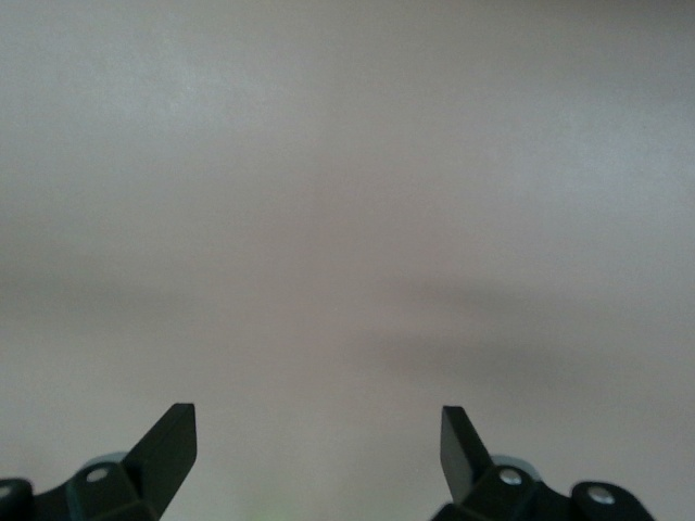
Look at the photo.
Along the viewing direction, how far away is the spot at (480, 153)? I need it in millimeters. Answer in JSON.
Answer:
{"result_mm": 514}
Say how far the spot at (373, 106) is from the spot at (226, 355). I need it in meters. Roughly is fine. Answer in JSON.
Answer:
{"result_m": 0.37}
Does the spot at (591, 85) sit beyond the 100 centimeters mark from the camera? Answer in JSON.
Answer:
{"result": false}
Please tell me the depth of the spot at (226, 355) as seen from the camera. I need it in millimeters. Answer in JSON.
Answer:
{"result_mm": 560}
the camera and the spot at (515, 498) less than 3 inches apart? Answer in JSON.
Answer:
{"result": false}
